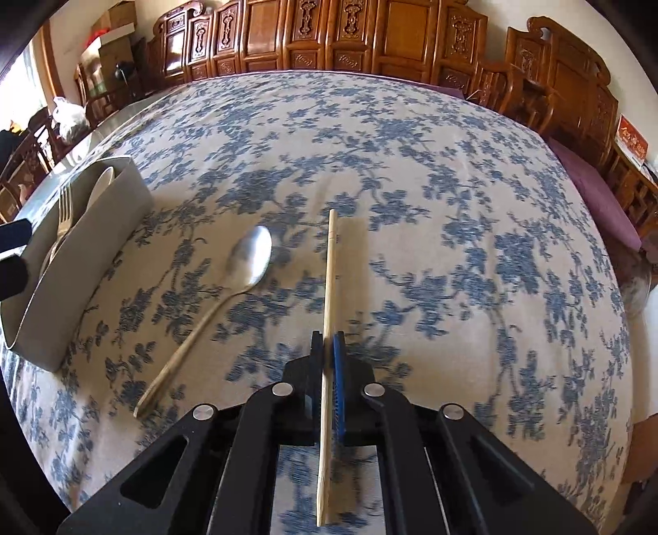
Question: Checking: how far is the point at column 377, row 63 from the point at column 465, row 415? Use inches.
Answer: Straight line: 49.6 inches.

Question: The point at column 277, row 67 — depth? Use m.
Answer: Roughly 0.937 meters from the viewpoint.

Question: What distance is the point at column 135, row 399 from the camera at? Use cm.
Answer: I'd say 10.9 centimeters.

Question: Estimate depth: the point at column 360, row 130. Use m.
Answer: It's roughly 0.264 meters from the lens.

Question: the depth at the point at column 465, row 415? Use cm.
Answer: It's about 6.3 centimeters away.

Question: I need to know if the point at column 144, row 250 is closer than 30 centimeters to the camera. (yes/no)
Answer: yes

